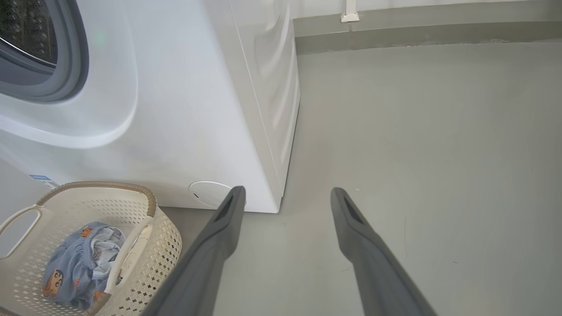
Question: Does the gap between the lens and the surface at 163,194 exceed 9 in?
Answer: Yes

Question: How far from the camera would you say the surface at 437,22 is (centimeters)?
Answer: Somewhere near 78.1 cm.

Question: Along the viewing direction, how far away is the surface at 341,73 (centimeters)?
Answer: Approximately 77.3 cm.

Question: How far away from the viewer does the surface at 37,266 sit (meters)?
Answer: I'd estimate 0.384 m.

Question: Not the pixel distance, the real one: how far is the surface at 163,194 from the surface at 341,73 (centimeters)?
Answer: Looks like 67.8 cm.

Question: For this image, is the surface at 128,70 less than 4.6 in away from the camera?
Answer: No

